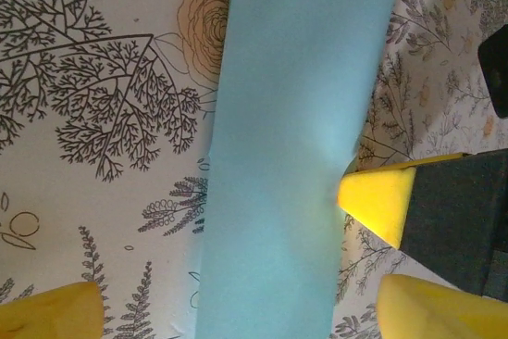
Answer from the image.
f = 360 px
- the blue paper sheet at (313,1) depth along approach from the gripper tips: 9.8 centimetres
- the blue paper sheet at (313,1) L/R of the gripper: right
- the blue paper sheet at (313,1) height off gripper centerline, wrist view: up 6.7 centimetres
